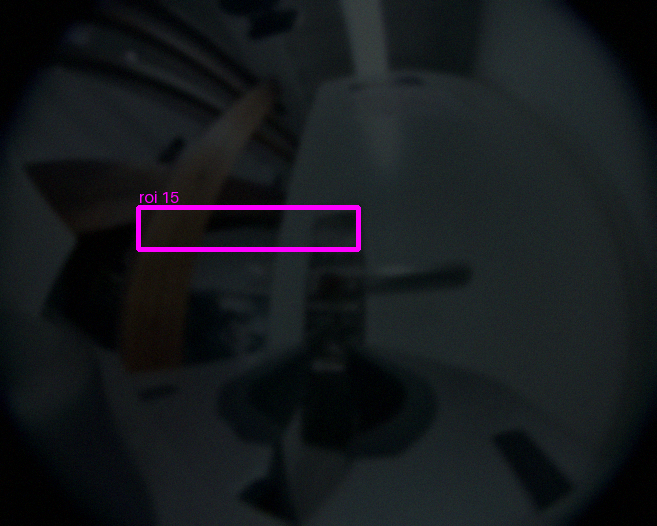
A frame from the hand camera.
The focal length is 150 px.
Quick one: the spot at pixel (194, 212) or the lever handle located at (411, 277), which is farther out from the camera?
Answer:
spot at pixel (194, 212)
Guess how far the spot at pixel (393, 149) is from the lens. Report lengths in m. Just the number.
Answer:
0.224
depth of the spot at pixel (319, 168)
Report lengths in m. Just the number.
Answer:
0.254
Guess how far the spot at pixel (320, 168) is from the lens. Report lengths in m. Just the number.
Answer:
0.254
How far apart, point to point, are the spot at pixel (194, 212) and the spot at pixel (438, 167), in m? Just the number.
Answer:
0.550
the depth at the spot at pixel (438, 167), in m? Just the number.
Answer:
0.191
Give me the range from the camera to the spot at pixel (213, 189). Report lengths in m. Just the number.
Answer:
0.376
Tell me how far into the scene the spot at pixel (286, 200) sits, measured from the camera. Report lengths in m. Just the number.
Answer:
0.252
